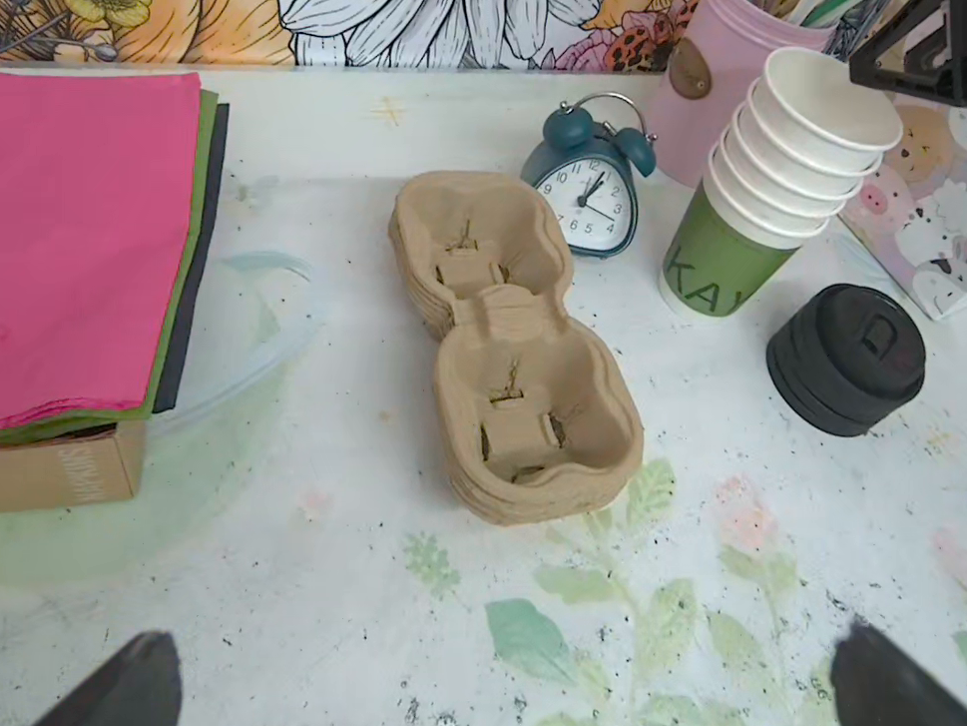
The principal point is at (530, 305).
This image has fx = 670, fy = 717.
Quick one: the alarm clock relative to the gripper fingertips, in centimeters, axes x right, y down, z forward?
(5.2, -13.2, 37.7)
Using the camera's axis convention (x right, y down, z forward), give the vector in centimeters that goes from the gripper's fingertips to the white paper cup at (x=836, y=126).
(19.0, -13.9, 29.4)
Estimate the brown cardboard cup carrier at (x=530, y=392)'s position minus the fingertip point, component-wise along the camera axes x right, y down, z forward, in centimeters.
(1.3, 0.7, 30.7)
